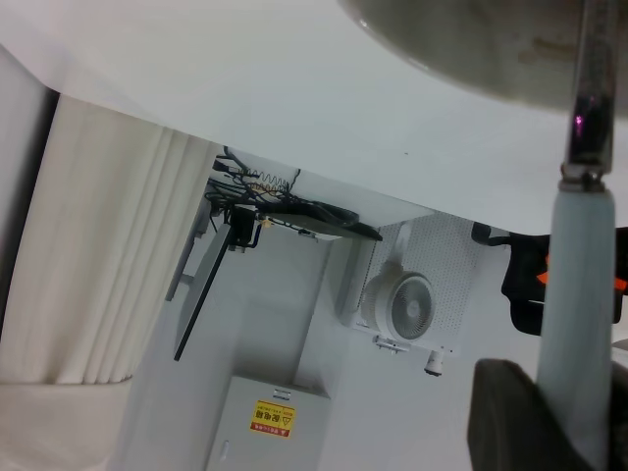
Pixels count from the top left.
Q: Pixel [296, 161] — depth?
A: approx. 643mm
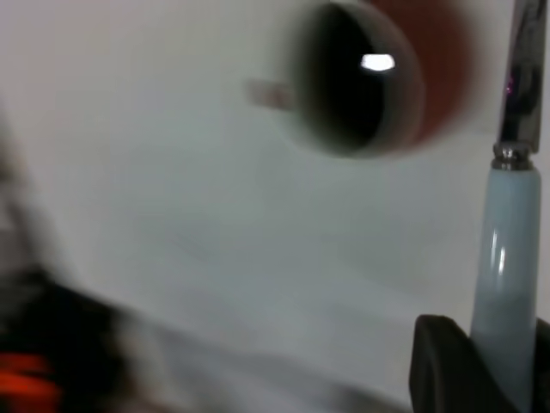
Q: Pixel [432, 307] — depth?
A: approx. 380mm
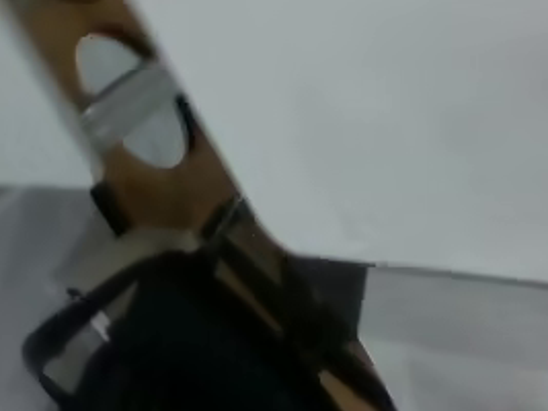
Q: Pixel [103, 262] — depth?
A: approx. 2544mm
